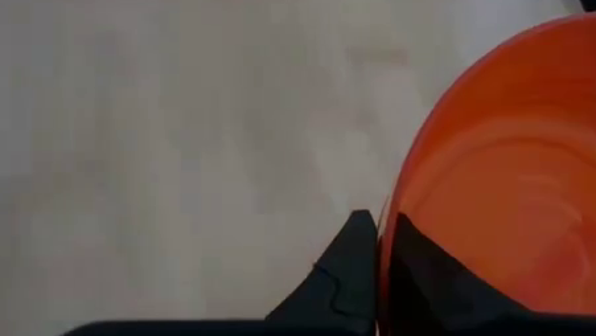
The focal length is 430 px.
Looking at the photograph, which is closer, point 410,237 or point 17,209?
point 410,237

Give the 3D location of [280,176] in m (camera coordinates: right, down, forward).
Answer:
(-0.010, 0.005, 0.276)

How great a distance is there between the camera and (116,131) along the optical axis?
276mm

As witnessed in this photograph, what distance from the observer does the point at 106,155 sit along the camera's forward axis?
271 millimetres

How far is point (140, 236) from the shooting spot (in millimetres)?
259

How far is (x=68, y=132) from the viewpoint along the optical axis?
0.273m

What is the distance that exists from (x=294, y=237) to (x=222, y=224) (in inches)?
1.72

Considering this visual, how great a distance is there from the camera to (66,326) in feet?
0.797

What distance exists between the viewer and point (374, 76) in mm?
301

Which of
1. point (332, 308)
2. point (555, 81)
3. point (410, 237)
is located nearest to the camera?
point (332, 308)

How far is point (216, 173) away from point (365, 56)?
0.134 metres

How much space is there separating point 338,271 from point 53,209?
0.238 m

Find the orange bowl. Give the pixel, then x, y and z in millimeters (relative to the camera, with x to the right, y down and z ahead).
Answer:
(539, 183), at (81, 5, 137)

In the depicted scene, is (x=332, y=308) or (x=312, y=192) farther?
(x=312, y=192)

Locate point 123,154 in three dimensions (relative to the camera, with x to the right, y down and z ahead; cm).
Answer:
(-10.6, -0.9, 27.2)

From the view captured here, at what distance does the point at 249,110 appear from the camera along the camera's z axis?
0.287 meters

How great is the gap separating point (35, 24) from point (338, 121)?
0.210 m

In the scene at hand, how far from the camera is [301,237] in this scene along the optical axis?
0.266 m
